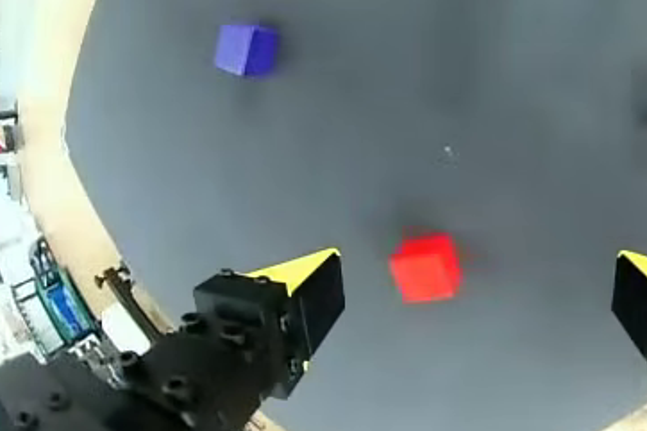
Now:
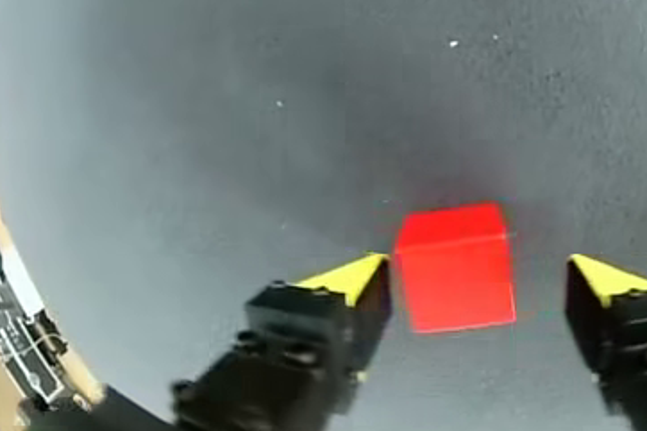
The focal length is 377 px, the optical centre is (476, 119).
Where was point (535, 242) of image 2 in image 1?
[509, 246]
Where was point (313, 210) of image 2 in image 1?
[383, 239]
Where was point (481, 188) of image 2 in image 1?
[472, 218]
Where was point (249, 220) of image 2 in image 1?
[346, 249]
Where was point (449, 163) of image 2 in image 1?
[452, 207]
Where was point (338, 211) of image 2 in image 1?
[397, 239]
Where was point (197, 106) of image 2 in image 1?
[304, 190]
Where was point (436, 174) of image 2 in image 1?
[446, 213]
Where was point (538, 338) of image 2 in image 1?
[525, 305]
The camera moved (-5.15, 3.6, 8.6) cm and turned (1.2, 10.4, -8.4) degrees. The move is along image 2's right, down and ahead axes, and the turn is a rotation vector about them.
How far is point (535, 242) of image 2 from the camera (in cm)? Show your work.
Same point in image 1: (509, 246)
Lens distortion: small
With the camera's turn undone = (509, 246) rotated by (-1.2, -10.4, 8.4) degrees = (421, 254)
Shift in x = 421 - 535 = -114 px
Pixels from centre = 421 - 476 = -55 px
Depth = (focal length * move right - pixels from centre * move ahead) / shift = (377 * (-5.15) - (-55) * 8.6) / (-114) = (-1941.55 - (-473)) / (-114) = -1468.55 / (-114) = 12.9 cm
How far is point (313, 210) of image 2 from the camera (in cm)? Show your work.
Same point in image 1: (383, 239)
Lens distortion: too large to triangulate
Depth ~ 12.2 cm
